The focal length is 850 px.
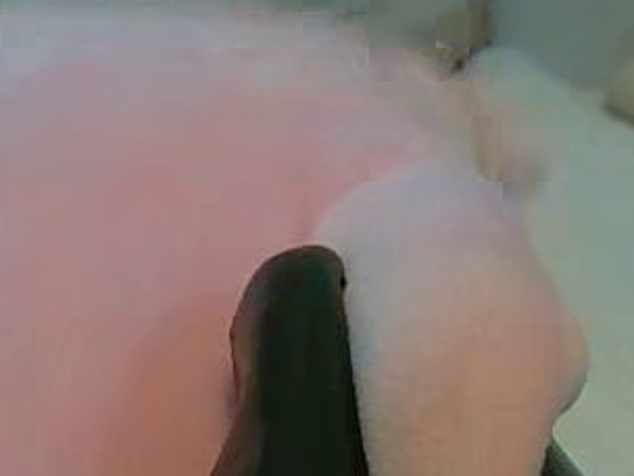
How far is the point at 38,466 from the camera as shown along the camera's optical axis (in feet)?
0.32

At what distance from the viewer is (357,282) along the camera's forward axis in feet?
0.27

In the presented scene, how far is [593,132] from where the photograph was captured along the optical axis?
1012 mm

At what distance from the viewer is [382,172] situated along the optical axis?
0.387 feet

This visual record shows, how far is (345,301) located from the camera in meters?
0.08

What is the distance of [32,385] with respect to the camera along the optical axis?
0.358ft

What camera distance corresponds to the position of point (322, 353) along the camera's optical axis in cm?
7.0

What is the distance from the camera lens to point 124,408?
0.10 metres

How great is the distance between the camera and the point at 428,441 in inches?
2.48

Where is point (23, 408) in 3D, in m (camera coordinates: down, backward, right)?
(0.022, -0.106, -0.037)
